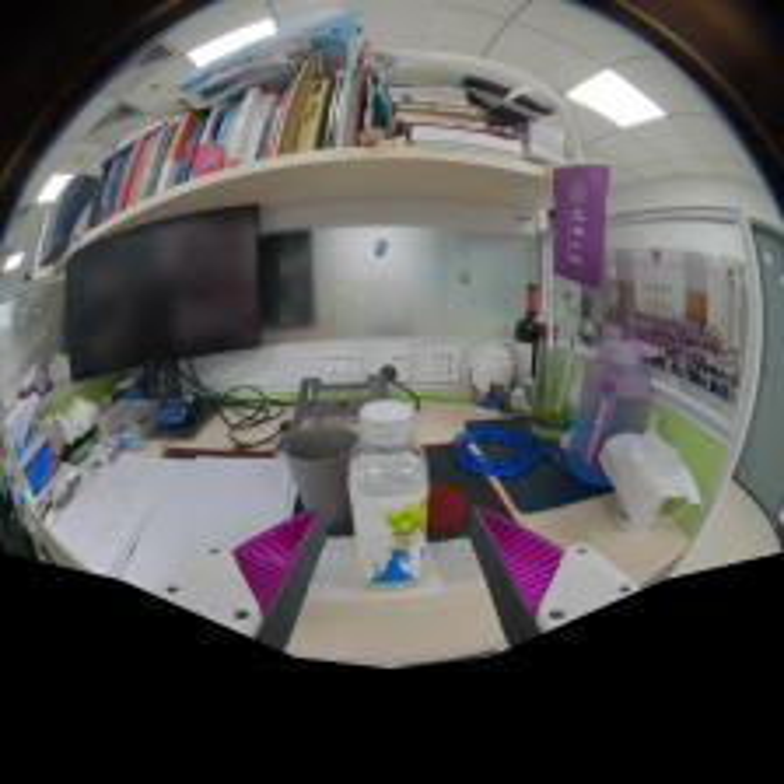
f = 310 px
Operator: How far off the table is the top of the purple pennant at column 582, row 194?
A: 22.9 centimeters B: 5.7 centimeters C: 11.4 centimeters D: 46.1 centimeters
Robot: D
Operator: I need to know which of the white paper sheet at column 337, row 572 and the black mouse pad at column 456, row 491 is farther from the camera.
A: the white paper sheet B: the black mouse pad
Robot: B
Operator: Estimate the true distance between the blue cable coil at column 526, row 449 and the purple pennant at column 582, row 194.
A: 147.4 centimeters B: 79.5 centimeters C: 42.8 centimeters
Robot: C
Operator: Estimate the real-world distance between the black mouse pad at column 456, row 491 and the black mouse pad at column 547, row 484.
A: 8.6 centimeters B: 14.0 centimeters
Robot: B
